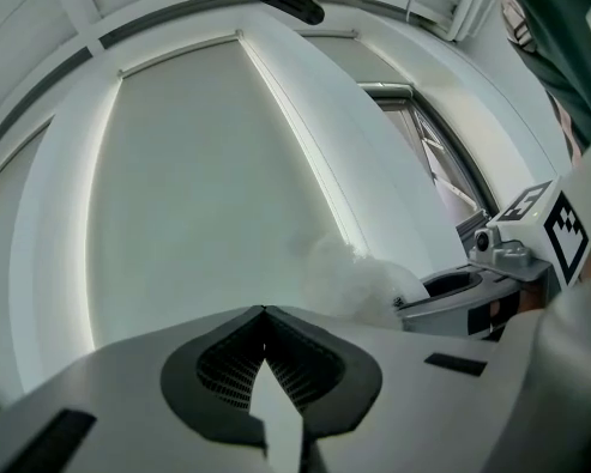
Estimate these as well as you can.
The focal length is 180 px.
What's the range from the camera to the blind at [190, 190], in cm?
42.0 cm
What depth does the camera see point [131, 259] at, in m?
0.357 m
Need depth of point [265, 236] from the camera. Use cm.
41.6 cm
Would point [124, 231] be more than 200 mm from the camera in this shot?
yes
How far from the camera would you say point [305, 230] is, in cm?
43.3 cm
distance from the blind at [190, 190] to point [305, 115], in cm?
37.8 cm
